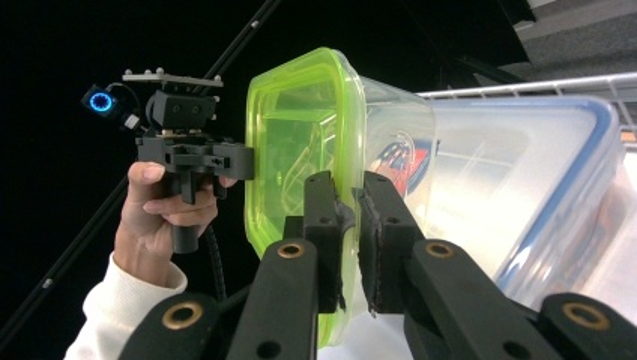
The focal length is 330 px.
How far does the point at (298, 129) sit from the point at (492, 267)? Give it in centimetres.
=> Around 12.0cm.
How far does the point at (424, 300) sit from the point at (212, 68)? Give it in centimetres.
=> Around 115.1cm.
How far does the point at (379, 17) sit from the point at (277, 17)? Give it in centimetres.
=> Around 43.0cm.
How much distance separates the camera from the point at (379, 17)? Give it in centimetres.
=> Its depth is about 130.3cm.
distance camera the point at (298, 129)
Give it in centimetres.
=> Estimated at 19.0cm.
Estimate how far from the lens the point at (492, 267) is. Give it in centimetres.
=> 13.8cm from the camera.
